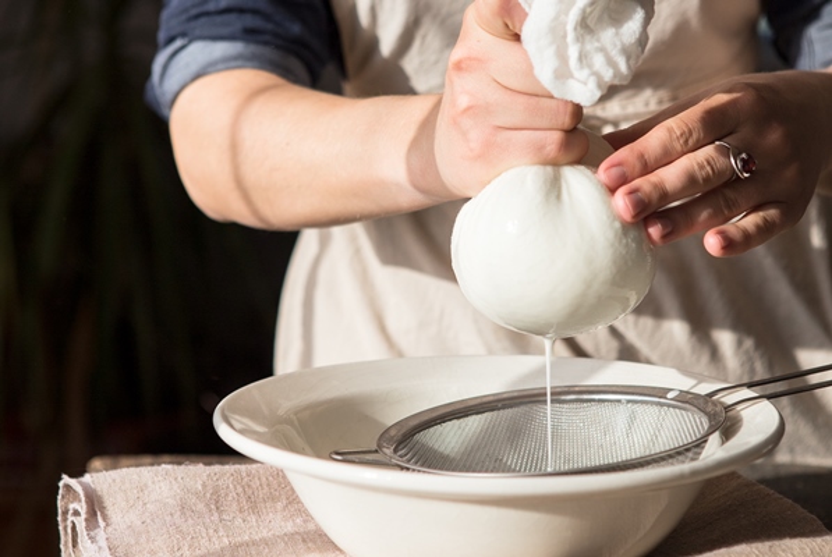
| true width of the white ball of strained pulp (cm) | 11 |
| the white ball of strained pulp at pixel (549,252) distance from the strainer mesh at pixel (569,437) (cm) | 16 |
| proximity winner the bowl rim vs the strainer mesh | bowl rim |
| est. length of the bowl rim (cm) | 27 |
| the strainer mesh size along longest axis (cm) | 19 |
